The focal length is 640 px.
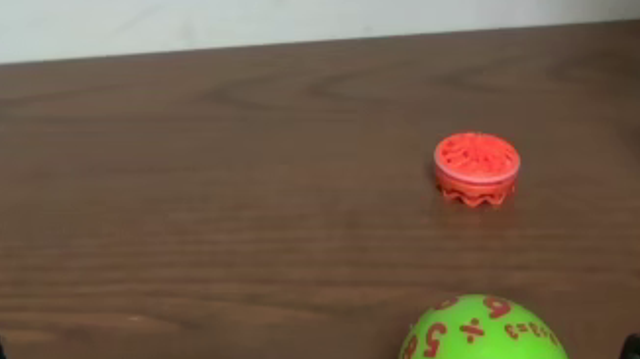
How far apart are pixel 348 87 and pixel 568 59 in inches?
7.73

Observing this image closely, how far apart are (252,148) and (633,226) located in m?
0.25

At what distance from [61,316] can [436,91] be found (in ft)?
1.07

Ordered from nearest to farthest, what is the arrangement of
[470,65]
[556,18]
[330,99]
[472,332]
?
[472,332], [330,99], [470,65], [556,18]

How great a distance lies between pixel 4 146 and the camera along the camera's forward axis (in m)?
0.47

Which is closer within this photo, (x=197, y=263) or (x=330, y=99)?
(x=197, y=263)

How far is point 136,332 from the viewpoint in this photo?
1.046 ft

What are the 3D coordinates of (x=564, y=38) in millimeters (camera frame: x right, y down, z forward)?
(227, -132, 593)

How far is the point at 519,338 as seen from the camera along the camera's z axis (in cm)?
22.8

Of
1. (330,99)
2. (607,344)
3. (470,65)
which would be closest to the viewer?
(607,344)

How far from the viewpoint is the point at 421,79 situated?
0.53 meters

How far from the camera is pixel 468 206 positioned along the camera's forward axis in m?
0.39

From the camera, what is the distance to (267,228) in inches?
15.03

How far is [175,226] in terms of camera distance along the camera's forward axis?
1.267 feet

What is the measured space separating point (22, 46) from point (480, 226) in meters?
0.45

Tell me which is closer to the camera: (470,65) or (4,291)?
(4,291)

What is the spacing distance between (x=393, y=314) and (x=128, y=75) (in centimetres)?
35.0

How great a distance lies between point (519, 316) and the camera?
0.24 meters

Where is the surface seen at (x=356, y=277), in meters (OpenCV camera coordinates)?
(0.019, 0.052, 0.346)

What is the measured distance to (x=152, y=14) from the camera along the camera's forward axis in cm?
57.3

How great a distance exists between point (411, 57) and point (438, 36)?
54 mm

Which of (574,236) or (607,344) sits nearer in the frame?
(607,344)

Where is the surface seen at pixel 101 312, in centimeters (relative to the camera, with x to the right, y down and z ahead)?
(-11.3, 6.9, 32.9)
